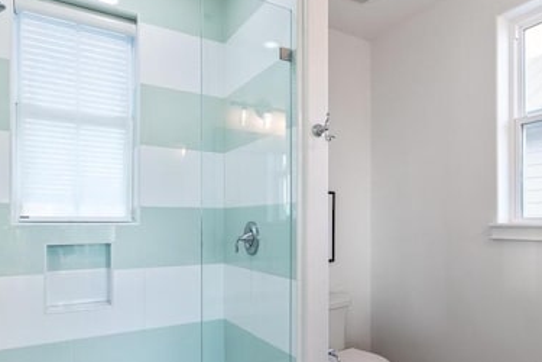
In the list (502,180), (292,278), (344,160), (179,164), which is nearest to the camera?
(292,278)

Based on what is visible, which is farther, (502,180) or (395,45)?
(395,45)

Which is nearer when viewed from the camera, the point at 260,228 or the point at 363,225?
the point at 260,228

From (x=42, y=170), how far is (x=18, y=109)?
29 centimetres

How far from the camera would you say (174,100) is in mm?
2471

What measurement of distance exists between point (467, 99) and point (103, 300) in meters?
2.25

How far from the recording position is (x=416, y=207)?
2.56 metres

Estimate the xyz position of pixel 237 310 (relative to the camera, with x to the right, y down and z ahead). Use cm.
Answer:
(-17, 70, 224)

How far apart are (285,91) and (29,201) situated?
1331mm

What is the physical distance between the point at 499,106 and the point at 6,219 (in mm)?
2465

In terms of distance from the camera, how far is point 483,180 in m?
2.13

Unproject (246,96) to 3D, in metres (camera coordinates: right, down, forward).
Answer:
(-0.10, -0.40, 2.12)

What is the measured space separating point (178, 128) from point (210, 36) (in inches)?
20.3

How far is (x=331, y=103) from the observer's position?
2909 millimetres

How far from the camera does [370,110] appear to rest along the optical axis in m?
3.04

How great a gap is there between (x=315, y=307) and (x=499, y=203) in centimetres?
116

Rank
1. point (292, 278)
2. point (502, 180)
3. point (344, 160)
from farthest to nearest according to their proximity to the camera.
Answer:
1. point (344, 160)
2. point (502, 180)
3. point (292, 278)

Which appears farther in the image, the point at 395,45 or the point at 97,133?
the point at 395,45

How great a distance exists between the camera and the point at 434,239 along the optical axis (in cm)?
242

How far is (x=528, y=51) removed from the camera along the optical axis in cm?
210

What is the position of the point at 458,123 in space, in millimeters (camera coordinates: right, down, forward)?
(1102, -336, 2318)

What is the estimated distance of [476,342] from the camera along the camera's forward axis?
2095 millimetres

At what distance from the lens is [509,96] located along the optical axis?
2125 mm
